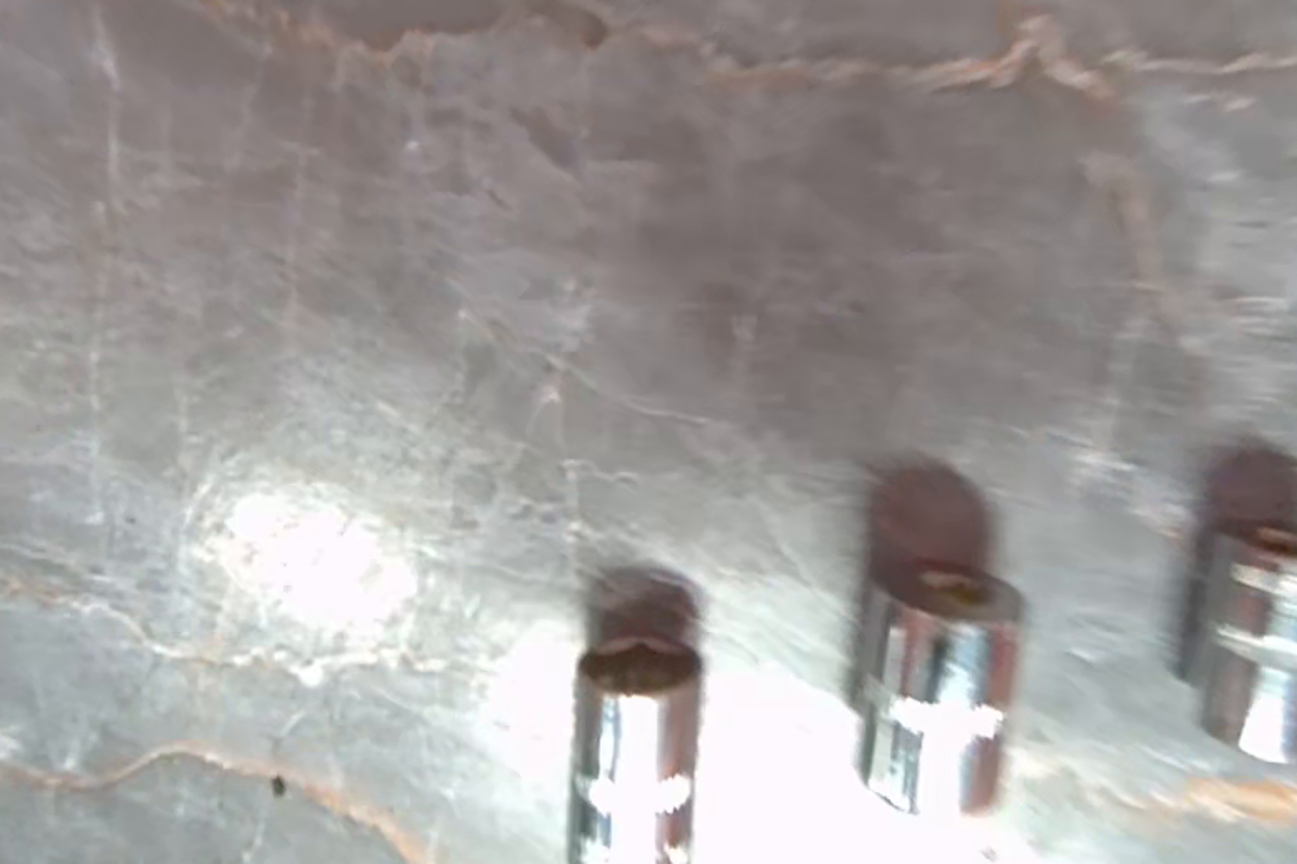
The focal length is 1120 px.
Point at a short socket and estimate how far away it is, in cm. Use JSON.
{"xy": [637, 683], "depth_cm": 14.0}
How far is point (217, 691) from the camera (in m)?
0.148
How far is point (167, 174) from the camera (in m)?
0.137
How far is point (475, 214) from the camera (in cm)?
14.2
